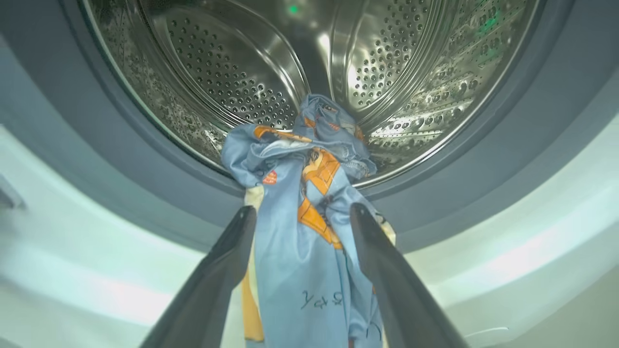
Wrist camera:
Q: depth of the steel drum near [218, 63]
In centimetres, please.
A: about 35.9 cm
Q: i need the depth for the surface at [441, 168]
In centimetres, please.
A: about 18.3 cm
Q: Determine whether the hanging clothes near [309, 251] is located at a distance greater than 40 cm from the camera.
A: no
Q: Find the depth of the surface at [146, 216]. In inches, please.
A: about 5.3 in
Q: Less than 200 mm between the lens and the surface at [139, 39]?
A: no
